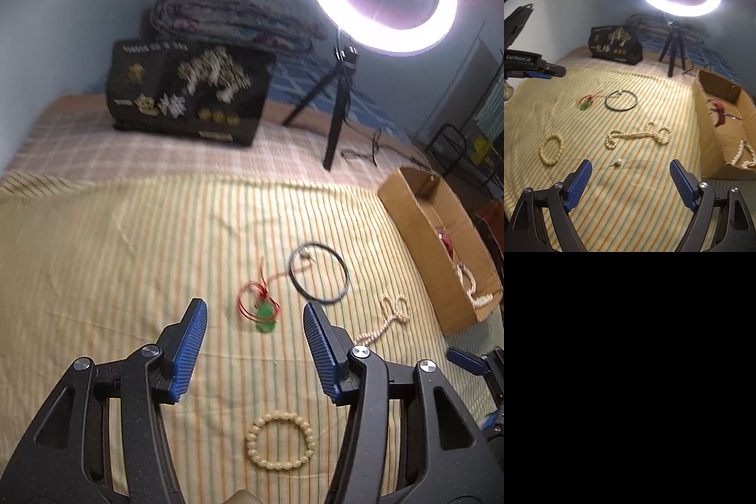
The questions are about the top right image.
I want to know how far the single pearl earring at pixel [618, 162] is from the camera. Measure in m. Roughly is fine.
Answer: 0.16 m
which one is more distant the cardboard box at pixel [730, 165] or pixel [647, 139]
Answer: pixel [647, 139]
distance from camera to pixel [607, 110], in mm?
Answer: 233 mm
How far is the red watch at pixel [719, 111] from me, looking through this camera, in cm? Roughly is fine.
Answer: 16 cm
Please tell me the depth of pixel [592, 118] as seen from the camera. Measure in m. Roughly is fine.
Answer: 0.22 m
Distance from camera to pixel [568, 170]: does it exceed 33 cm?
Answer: no
